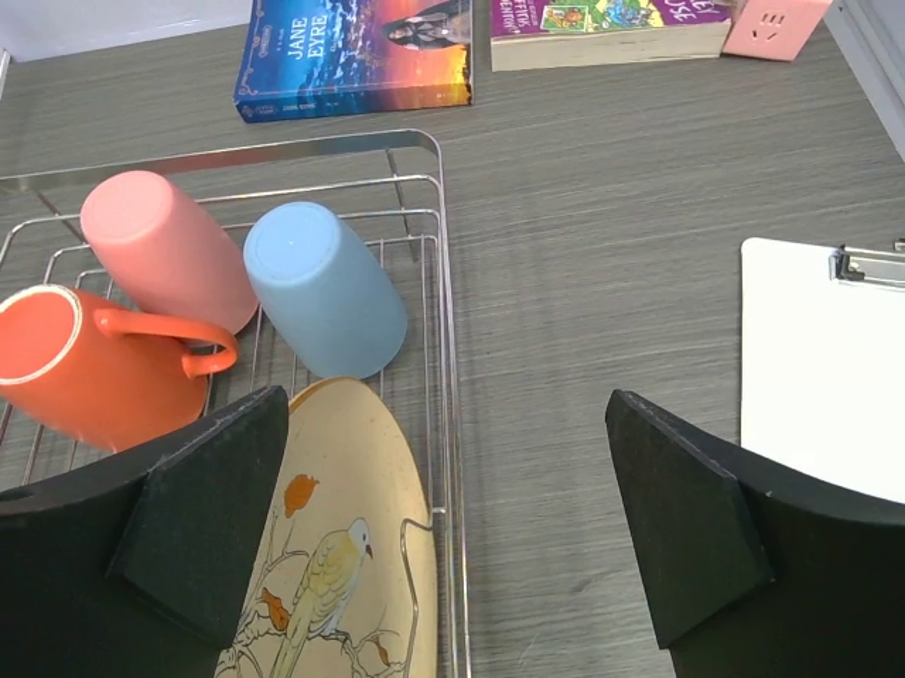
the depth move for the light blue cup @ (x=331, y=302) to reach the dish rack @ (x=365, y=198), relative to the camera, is farther
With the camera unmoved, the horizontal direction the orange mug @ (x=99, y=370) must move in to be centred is right.
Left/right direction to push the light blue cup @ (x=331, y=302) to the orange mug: left.
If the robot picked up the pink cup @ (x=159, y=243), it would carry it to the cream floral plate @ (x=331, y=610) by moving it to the right in the frame.
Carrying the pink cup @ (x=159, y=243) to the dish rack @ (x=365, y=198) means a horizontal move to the right in the frame.
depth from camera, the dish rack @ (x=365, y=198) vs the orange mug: farther
